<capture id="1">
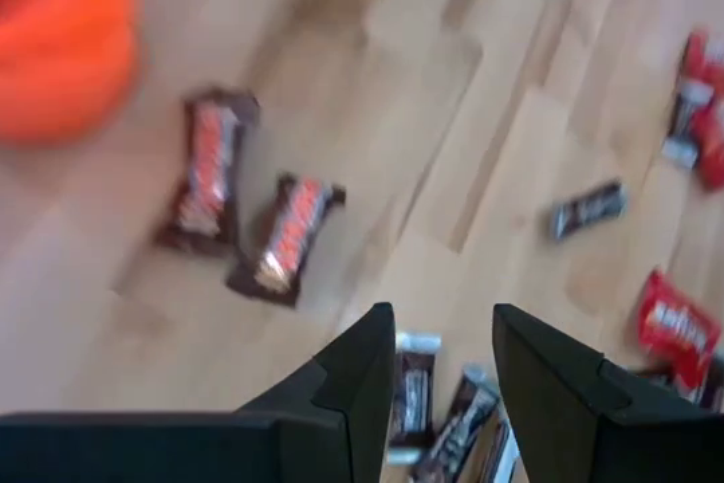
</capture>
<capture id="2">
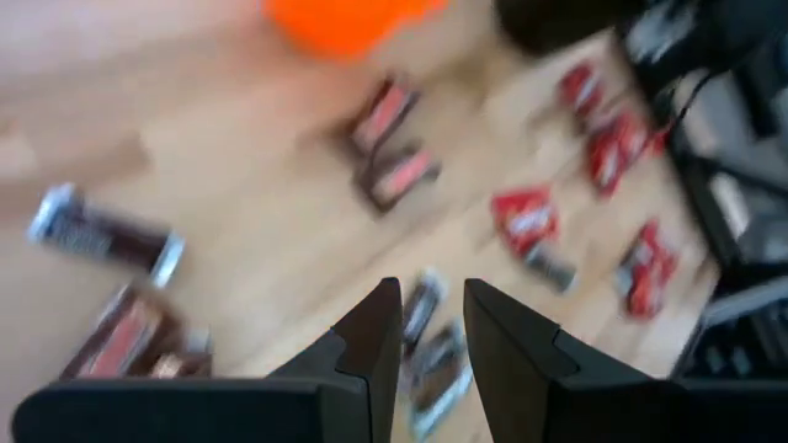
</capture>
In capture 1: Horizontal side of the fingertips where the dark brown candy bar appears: left
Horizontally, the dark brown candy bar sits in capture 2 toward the left.
